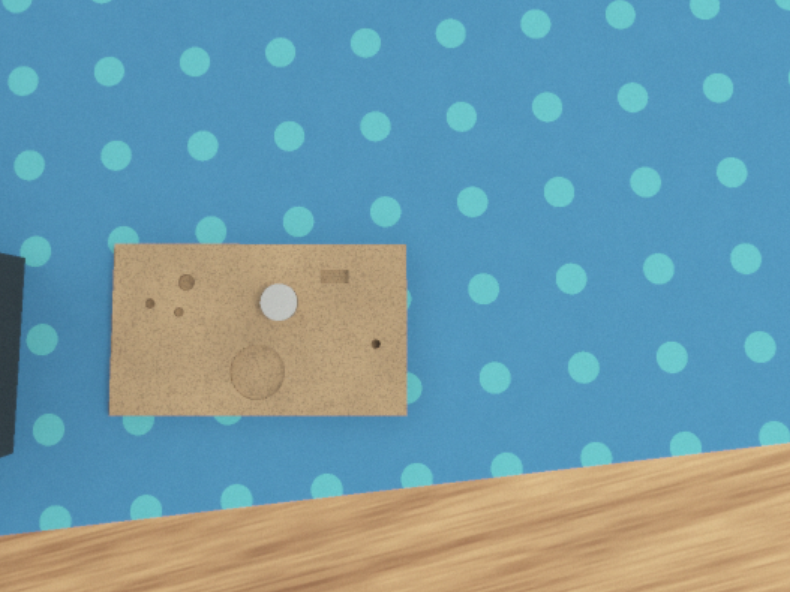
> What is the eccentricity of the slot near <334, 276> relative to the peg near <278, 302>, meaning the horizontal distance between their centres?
3 cm
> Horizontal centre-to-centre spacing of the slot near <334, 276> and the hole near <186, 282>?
8 cm
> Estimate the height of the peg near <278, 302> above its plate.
1 cm
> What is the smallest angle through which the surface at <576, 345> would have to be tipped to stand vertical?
90°
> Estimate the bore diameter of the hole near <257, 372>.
3 cm
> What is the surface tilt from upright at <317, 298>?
90°
